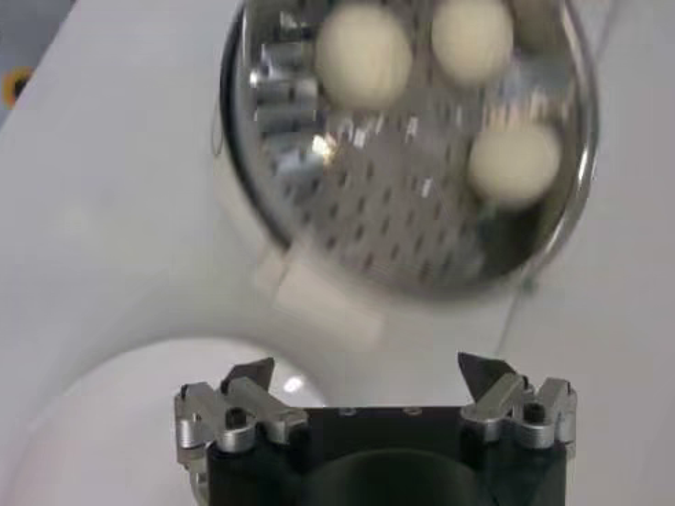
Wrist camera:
In camera coordinates, the spot at 578,274 has a depth of 21.7 inches.
The camera sees the spot at 334,378 at a depth of 19.9 inches.
The spot at 50,462 lies at roughly 15.5 inches from the camera.
Of the spot at 120,62 and the spot at 458,327, the one nearer the lens is the spot at 120,62.
The distance between the lens and the spot at 59,327 is 16.2 inches.
